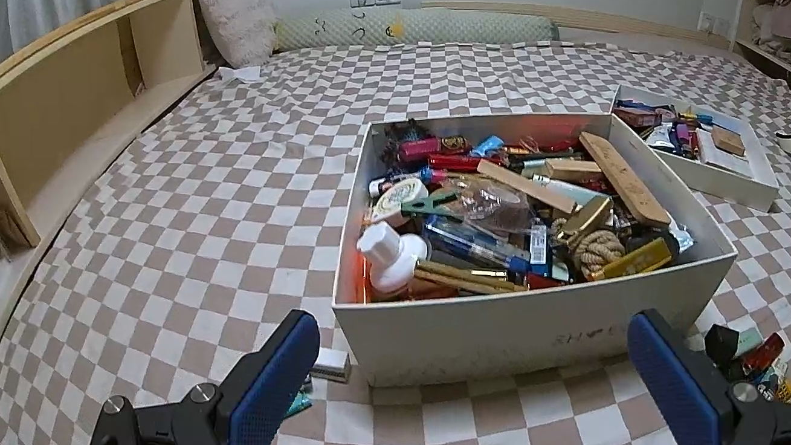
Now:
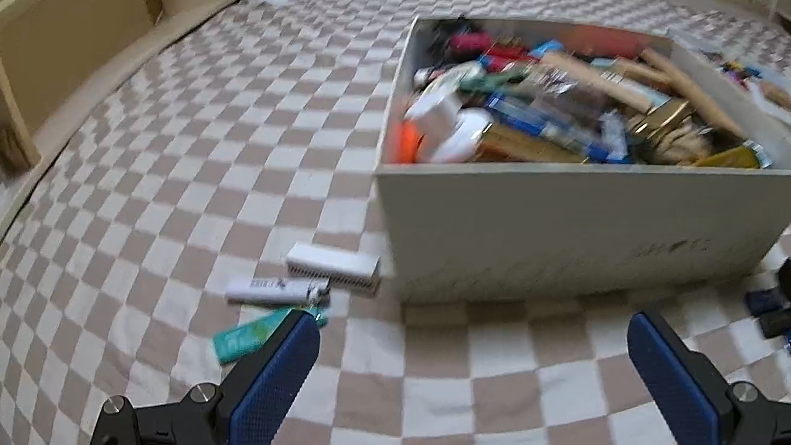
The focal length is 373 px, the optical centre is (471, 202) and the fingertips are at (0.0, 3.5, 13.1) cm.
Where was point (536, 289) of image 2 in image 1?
[476, 373]
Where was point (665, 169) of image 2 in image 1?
[567, 286]
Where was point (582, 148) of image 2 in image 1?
[504, 262]
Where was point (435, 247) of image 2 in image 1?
[387, 352]
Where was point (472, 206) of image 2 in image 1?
[410, 326]
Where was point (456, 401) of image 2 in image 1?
out of view
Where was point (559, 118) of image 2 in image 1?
[487, 234]
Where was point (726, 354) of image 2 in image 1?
[646, 417]
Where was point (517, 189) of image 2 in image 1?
[442, 314]
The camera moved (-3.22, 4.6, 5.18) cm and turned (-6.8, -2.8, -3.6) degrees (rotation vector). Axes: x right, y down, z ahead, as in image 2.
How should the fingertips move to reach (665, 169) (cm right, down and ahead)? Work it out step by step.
Match in image 1: (567, 286)
Lens distortion: too large to triangulate
Depth: about 17.1 cm
Right of the camera: about 9.8 cm
Down from the camera: about -1.7 cm
Offset = (right, down, depth) - fingertips = (9.8, -1.7, 17.1) - (0.0, 3.5, 13.1) = (9.8, -5.2, 4.0) cm
Is that point where the fingertips would close? no
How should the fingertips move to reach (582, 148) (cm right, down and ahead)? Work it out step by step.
Match in image 1: (504, 262)
Lens distortion: small
Corrected for the turn = (504, 262) rotated by (6.8, 2.8, 3.6) degrees = (520, 220)
Shift in y = 220 - 148 = 72 px
Pixels from centre = 220 - 202 = 18 px
Depth = (focal length * move down - pixels from centre * move ahead) / shift = (373 * 4.6 - 18 * 5.18) / 72 = (1715.8 - 93.24) / 72 = 1622.56 / 72 = 22.5 cm
Right of the camera: about 7.0 cm
Down from the camera: about -3.4 cm
Offset = (right, down, depth) - fingertips = (7.0, -3.4, 22.5) - (0.0, 3.5, 13.1) = (7.0, -6.9, 9.4) cm
Is that point where the fingertips would close? no
